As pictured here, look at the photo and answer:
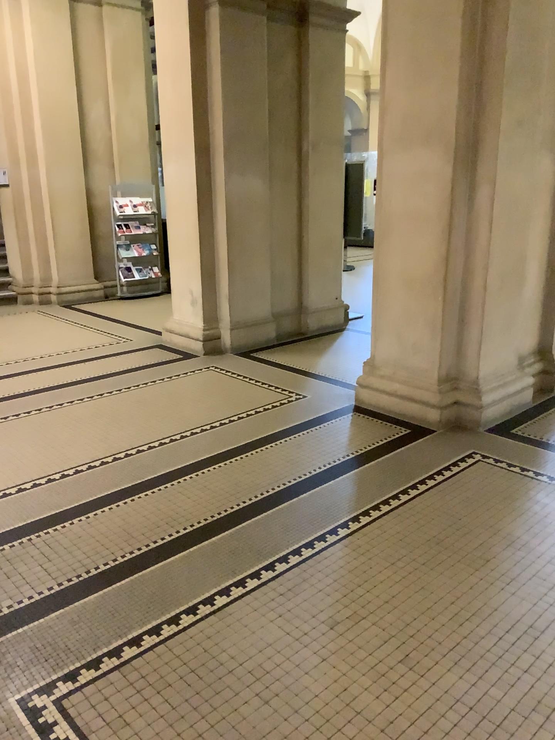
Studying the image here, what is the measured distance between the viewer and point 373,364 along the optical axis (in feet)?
14.6

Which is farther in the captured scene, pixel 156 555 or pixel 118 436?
pixel 118 436

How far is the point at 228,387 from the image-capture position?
4875 mm

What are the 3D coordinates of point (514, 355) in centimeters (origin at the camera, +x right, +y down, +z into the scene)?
(165, -4, 426)

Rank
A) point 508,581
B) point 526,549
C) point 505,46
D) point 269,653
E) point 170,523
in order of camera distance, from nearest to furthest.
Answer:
point 269,653 < point 508,581 < point 526,549 < point 170,523 < point 505,46

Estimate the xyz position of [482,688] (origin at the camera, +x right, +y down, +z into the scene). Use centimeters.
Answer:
(65, 103, 194)

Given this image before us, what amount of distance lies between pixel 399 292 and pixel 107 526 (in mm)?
2385

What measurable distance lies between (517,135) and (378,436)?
207 cm

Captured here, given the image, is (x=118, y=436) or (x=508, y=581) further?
(x=118, y=436)

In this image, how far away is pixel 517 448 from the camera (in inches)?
147

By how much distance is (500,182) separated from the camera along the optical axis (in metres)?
3.88

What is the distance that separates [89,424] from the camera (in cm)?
414

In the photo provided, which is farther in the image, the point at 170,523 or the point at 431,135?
the point at 431,135

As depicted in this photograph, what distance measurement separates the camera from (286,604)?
7.68 feet

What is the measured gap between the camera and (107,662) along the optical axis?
6.73ft

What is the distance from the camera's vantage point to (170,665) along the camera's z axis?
2037 millimetres

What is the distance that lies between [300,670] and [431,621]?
536 millimetres

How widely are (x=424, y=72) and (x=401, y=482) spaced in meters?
2.43

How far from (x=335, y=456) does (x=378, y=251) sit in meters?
1.49

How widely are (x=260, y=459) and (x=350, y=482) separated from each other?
581 millimetres

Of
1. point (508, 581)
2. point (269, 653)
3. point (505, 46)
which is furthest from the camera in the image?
point (505, 46)

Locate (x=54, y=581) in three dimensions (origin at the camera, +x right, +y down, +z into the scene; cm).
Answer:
(-89, 88, 247)

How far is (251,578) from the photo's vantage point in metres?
2.49
